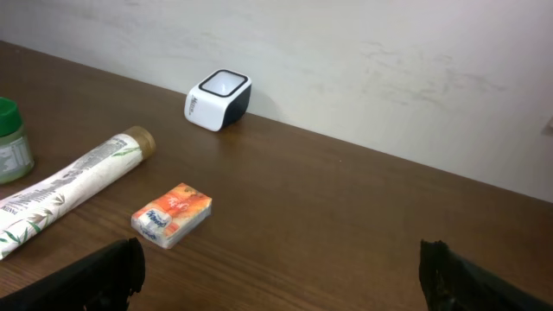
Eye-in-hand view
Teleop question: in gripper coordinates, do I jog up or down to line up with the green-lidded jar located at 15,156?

Go down.

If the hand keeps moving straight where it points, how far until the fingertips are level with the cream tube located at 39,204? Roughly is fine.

The cream tube located at 39,204: 15 cm.

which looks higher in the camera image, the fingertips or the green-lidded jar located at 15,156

The green-lidded jar located at 15,156 is higher in the camera image.

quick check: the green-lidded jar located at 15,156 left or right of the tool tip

It's left for the green-lidded jar located at 15,156.

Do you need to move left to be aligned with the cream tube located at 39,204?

Yes.

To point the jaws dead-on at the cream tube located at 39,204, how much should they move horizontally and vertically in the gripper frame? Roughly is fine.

It's 23 cm left and 9 cm down.

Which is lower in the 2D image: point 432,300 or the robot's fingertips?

In the 2D image, point 432,300 appears lower than the robot's fingertips.

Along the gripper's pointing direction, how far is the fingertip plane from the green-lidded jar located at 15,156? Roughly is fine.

Around 21 cm forward.

